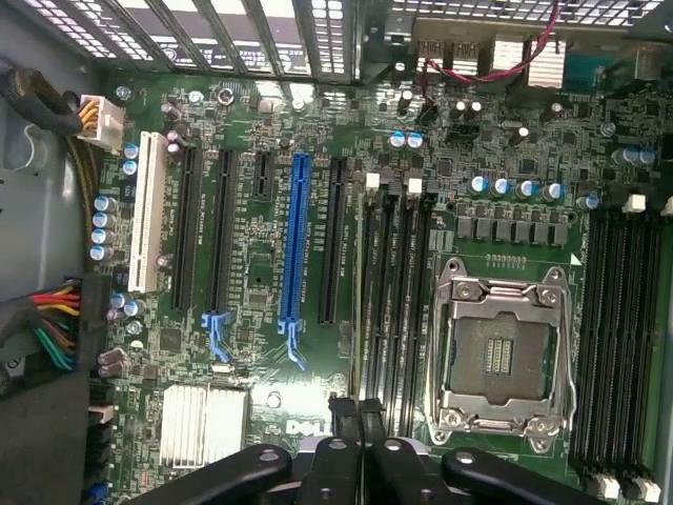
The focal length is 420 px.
Question: What's the camera's distance to pixel x=243, y=220?
A: 48.3 cm
B: 23.1 cm
Answer: B

Question: What is the Euclidean distance between pixel x=542, y=296 and pixel x=96, y=352?
A: 17.2 cm
B: 34.0 cm
C: 12.2 cm
D: 24.1 cm
Answer: D

Question: Could you check if pixel x=542, y=296 is closer to the camera than 50 cm?
A: Yes
B: No
Answer: A

Question: Taking depth into account, what's the distance between pixel x=490, y=205 and pixel x=52, y=323?
A: 14.5 cm
B: 59.4 cm
C: 37.1 cm
D: 23.2 cm
Answer: D

Question: In this image, which is closer: pixel x=220, y=471 or pixel x=52, y=323?
A: pixel x=220, y=471
B: pixel x=52, y=323
Answer: A

Question: Depth estimate for pixel x=490, y=205, please.
A: 4.7 cm
B: 2.1 cm
C: 22.7 cm
D: 10.3 cm
Answer: C

Question: From the camera, how far is pixel x=425, y=289?
A: 9.8 cm
B: 22.7 cm
C: 14.9 cm
D: 34.7 cm
Answer: B

